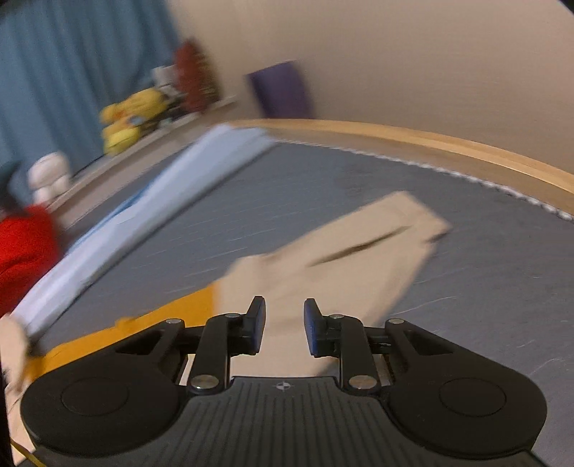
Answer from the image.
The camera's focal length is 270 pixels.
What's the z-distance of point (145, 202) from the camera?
The camera is 67.7 centimetres from point (145, 202).
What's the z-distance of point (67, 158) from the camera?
The camera is 130.7 centimetres from point (67, 158).
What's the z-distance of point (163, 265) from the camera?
The camera is 46.9 centimetres from point (163, 265).
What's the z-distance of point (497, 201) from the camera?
The camera is 32.4 centimetres from point (497, 201).
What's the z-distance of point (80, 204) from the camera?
The camera is 95.1 centimetres from point (80, 204).
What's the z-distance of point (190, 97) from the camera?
The camera is 112.1 centimetres from point (190, 97).
